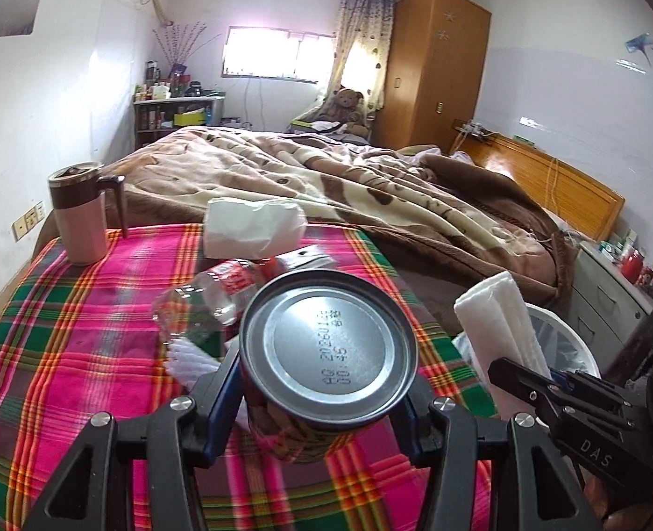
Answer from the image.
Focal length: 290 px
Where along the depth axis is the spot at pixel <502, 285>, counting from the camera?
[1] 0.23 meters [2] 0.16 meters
[2] 0.16 meters
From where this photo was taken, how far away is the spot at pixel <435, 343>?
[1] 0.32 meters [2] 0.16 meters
[1] 0.32 meters
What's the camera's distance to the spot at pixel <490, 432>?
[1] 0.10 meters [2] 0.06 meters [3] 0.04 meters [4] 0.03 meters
[2] 0.06 meters
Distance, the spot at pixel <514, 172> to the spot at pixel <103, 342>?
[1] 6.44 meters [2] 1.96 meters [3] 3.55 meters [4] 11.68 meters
[2] 1.96 meters
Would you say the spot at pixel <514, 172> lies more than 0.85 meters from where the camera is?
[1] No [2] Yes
[2] Yes
